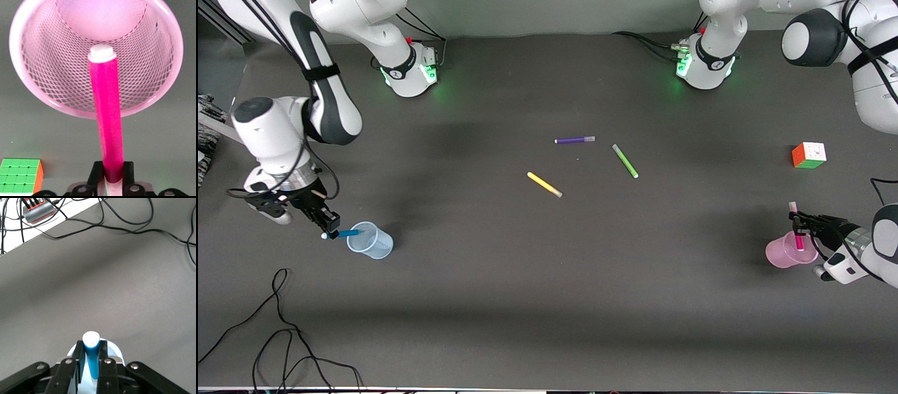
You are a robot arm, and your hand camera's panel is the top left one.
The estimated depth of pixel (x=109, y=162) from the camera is 139 mm.
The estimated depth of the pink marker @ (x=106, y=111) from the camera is 114 mm.
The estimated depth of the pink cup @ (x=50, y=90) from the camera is 137 mm.
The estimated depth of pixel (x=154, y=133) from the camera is 318 mm.
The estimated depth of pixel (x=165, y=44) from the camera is 123 mm.
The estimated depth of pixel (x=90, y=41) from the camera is 200 mm.
